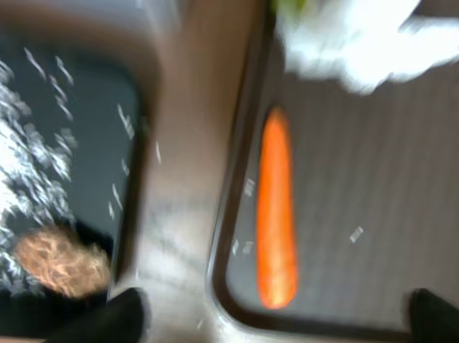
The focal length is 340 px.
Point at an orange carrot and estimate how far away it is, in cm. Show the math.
Location: (274, 223)
Opposite edges: (270, 112), (278, 308)
Size in pixels = sqrt((278 - 270)**2 + (308 - 112)**2) = 196 px
Physical size ~ 14.7 cm
Depth = focal length * physical size / size in pixels = 340 * 14.7 / 196 = 25.5 cm
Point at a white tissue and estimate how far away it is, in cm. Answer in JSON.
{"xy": [355, 40], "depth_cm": 22.9}
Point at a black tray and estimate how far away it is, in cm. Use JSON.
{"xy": [434, 161], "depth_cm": 28.5}
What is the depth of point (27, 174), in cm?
23.5
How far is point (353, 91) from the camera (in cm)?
26.6
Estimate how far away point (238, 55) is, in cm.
25.0
